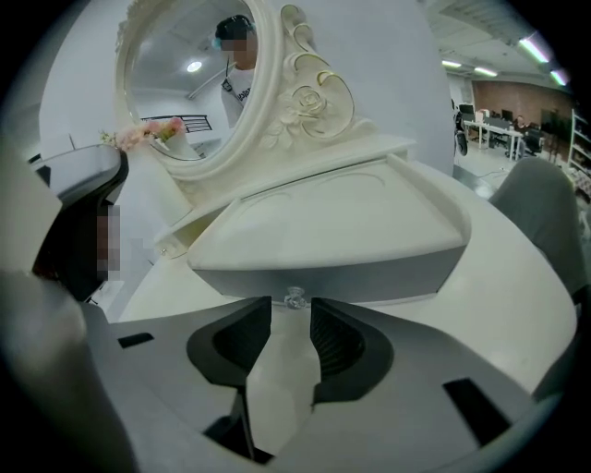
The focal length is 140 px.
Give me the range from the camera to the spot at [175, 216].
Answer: 31.1 cm.
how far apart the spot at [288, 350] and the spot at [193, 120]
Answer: 747.5 cm.
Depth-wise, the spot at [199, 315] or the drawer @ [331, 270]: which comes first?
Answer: The spot at [199, 315].
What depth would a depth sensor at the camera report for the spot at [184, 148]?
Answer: 34.1 cm.
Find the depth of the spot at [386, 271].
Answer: 7.5 cm.
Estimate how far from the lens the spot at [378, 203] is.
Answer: 10.0 cm.
